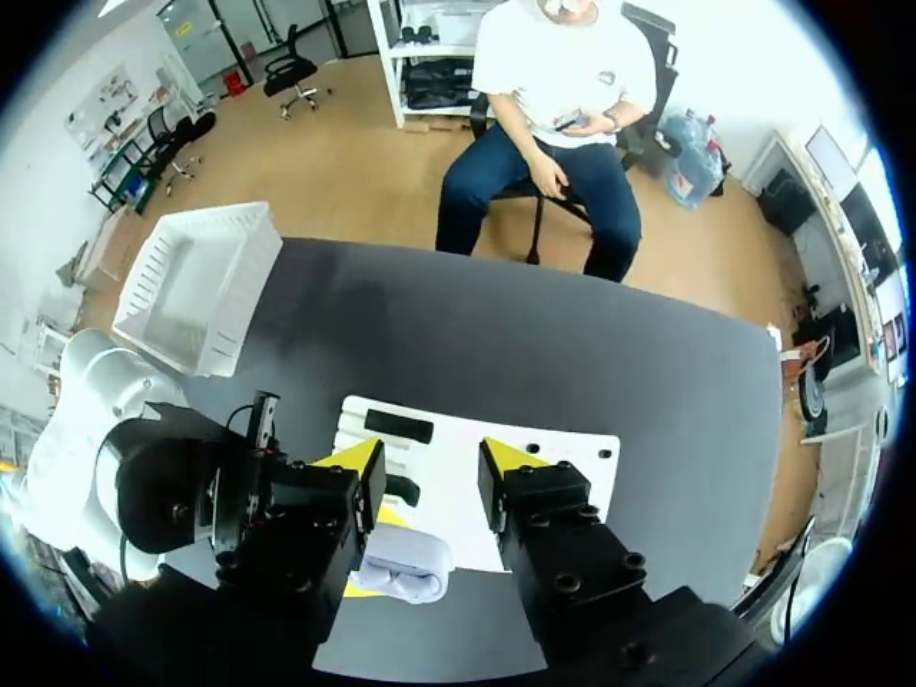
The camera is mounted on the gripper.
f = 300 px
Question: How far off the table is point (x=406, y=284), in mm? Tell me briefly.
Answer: It's 0 millimetres up.

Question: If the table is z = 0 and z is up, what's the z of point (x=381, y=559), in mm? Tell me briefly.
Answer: Its height is 194 millimetres.

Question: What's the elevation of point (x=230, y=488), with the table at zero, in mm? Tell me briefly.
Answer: Its height is 180 millimetres.

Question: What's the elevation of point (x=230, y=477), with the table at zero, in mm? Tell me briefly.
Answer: It's 180 millimetres up.

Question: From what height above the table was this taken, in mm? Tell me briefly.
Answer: The camera is at 311 millimetres.

